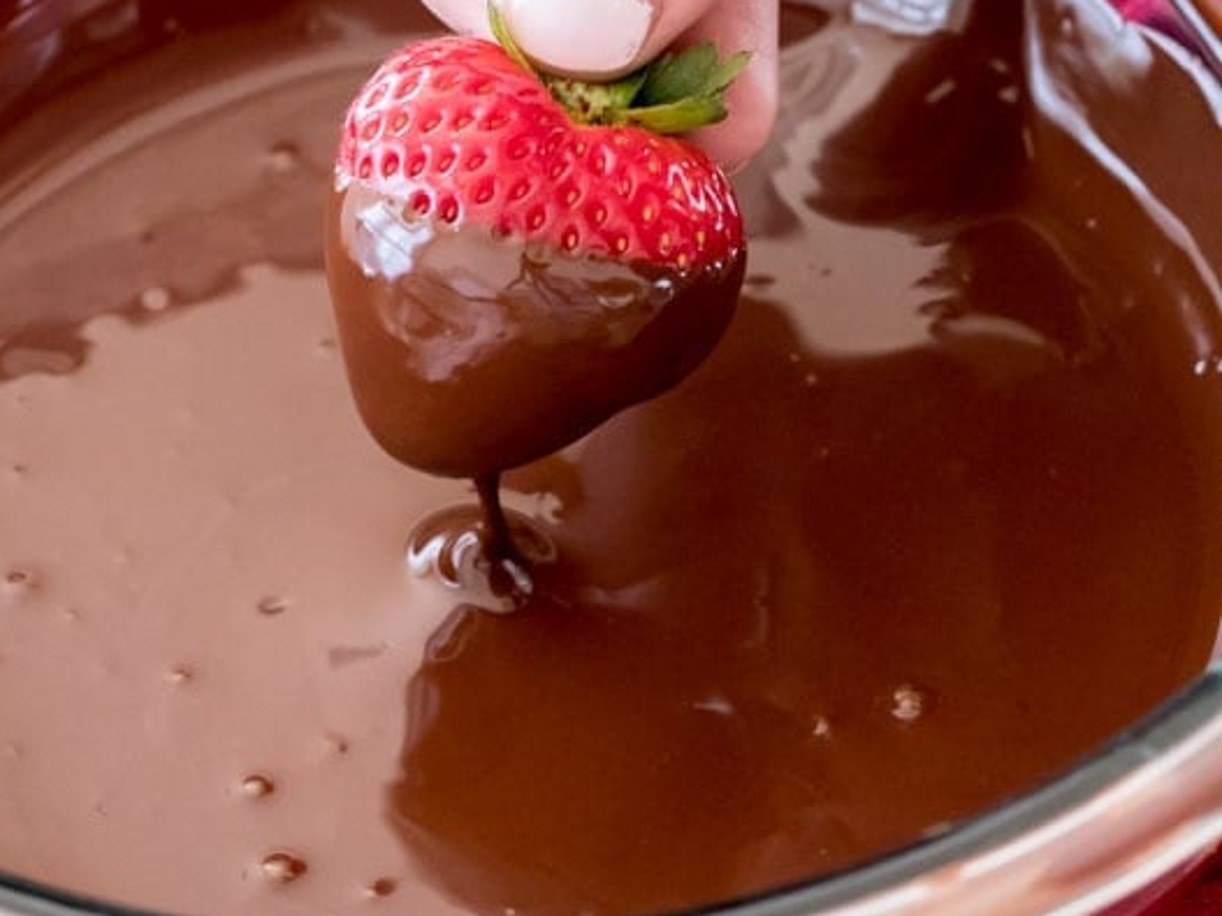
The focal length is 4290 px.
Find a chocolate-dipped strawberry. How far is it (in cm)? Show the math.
Location: (522, 246)
Edges: (369, 427), (703, 47)
Apparent size = sqrt((703 - 369)^2 + (427 - 47)^2) = 506 px
True size ≈ 4.4 cm
Depth = focal length * true size / apparent size = 4290 * 4.4 / 506 = 37.3 cm
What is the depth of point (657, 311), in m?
0.37
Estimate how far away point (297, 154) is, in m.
0.46
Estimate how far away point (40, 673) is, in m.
0.41
